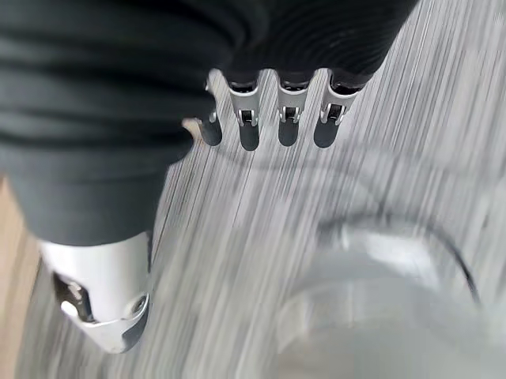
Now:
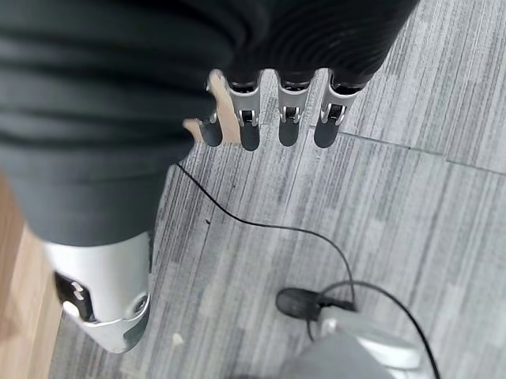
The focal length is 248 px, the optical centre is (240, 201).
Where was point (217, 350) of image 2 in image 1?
[171, 335]
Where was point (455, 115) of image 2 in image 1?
[402, 110]
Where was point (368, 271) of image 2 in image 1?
[316, 260]
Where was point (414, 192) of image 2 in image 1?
[361, 184]
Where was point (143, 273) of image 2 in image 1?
on the gripper
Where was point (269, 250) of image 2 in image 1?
[224, 238]
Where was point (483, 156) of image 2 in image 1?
[430, 149]
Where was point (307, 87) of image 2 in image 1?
on the gripper
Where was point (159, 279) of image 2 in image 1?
hidden
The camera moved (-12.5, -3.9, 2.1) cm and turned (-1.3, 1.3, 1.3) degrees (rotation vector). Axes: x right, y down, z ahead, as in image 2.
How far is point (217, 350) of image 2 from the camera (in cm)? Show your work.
Match in image 1: (171, 335)
Lens distortion: small
Corrected for the turn = (171, 335) rotated by (1.3, -1.3, -1.3) degrees = (169, 330)
Disparity in x = 169 - 217 = -48 px
Pixels from centre = 169 - 240 = -71 px
Depth = (focal length · move right - pixels from centre · move ahead) / disparity = (248 · (-12.5) - (-71) · 2.1) / (-48) = (-3100 - (-149.1)) / (-48) = -2950.9 / (-48) = 61.5 cm
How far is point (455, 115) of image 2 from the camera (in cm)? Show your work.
Match in image 1: (402, 110)
Lens distortion: small
Corrected for the turn = (402, 110) rotated by (1.3, -1.3, -1.3) degrees = (393, 101)
Disparity in x = 393 - 455 = -62 px
Pixels from centre = 393 - 240 = 153 px
Depth = (focal length · move right - pixels from centre · move ahead) / disparity = (248 · (-12.5) - 153 · 2.1) / (-62) = (-3100 - 321.3) / (-62) = -3421.3 / (-62) = 55.2 cm
